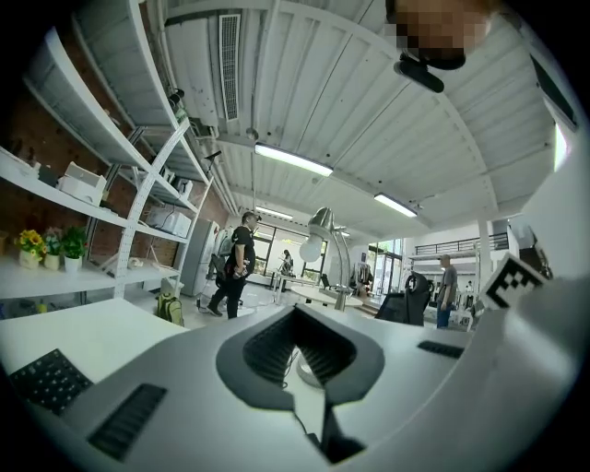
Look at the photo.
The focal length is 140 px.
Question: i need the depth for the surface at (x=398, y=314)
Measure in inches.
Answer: 34.5 in

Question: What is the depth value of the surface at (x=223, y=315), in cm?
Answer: 200.4 cm

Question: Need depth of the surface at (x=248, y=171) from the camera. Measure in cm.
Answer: 320.8 cm

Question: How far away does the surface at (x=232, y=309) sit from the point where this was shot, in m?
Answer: 1.797 m

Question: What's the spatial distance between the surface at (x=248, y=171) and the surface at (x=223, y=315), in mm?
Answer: 3204 mm

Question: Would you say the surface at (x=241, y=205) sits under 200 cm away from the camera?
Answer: no

